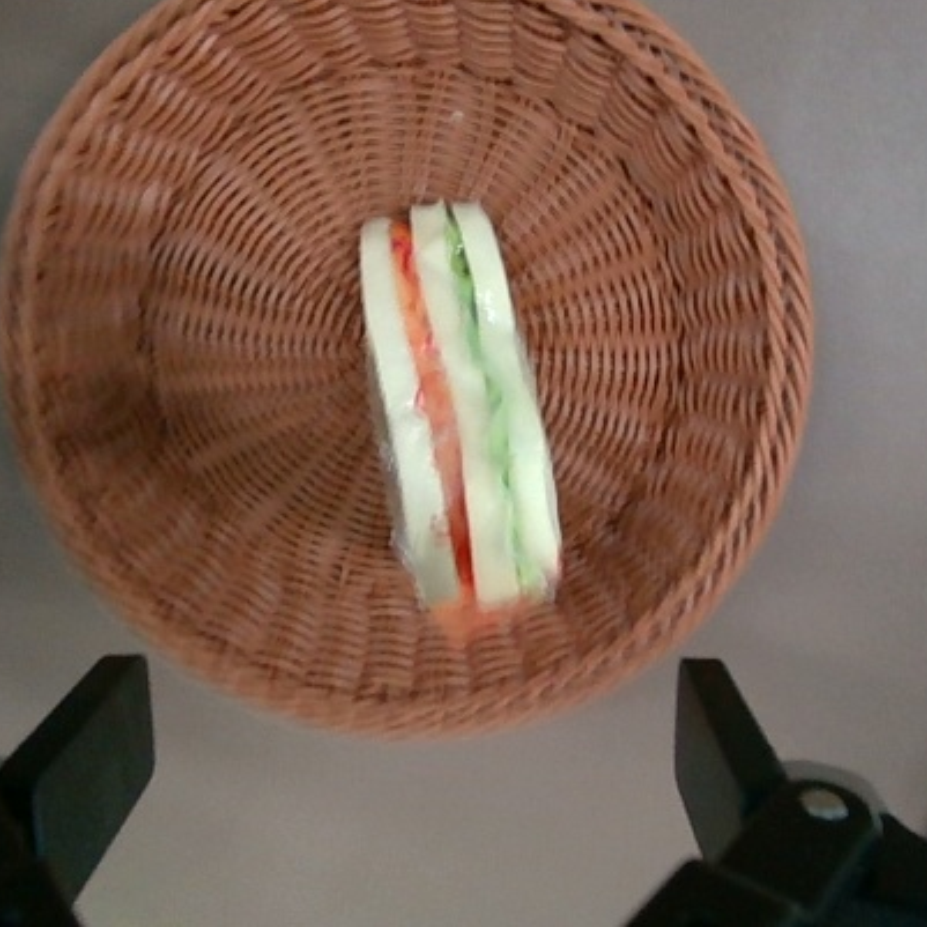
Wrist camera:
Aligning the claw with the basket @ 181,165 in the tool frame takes 10.3 centimeters left and 10.5 centimeters up.
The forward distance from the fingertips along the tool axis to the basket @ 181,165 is 19.6 centimeters.
